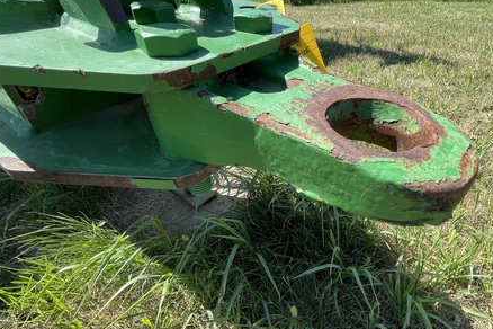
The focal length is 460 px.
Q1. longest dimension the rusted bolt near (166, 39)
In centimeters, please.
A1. Approximately 4.9 centimeters.

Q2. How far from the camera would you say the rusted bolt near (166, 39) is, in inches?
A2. The camera is 14.7 inches from the rusted bolt near (166, 39).

